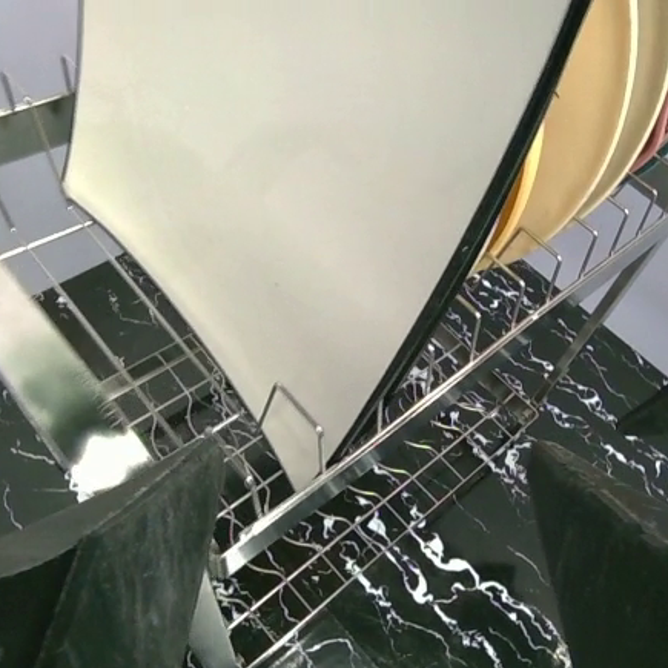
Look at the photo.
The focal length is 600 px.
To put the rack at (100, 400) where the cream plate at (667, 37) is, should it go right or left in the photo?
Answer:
right
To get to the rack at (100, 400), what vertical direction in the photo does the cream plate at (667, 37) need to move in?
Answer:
down
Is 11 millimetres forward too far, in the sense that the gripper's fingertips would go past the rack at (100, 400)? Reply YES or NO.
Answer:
NO
